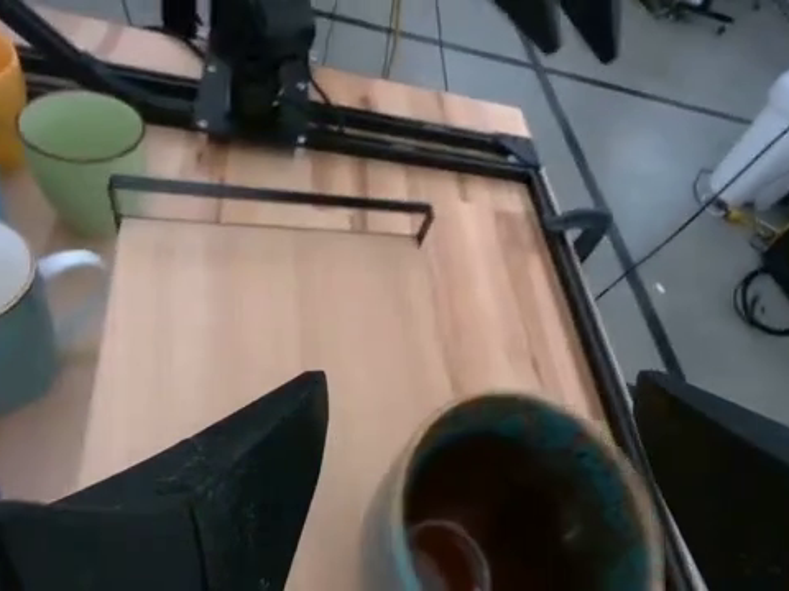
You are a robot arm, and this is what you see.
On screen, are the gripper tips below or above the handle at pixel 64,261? Below.
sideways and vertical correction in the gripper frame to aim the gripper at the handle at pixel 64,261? Left 25.9cm, then down 4.4cm.
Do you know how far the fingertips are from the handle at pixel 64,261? 35.7cm.
